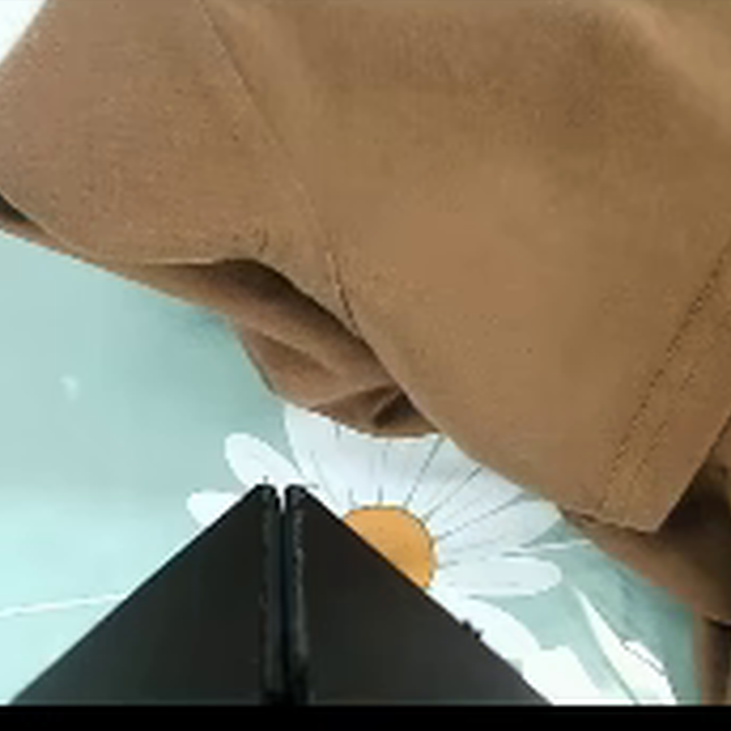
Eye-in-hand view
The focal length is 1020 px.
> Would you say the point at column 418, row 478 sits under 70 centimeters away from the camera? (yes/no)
Yes.
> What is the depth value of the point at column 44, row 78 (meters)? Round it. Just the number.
0.20
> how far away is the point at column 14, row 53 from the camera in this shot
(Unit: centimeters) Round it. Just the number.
20
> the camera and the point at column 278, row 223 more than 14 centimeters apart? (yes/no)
Yes.
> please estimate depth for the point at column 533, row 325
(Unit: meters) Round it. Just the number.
0.25
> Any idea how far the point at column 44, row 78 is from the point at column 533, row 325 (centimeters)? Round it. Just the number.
12
